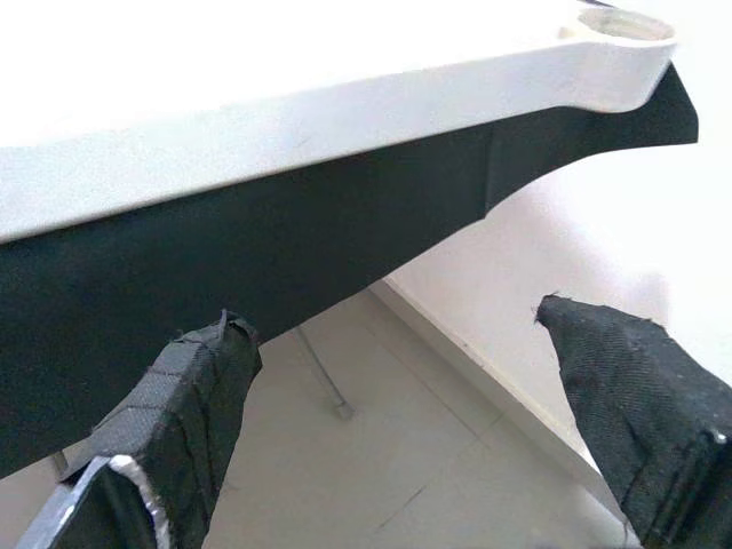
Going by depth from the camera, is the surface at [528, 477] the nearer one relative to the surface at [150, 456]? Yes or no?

no

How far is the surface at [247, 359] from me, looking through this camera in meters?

about 0.098 metres

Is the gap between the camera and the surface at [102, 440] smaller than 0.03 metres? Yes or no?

no

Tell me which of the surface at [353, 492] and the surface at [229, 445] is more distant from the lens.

the surface at [353, 492]

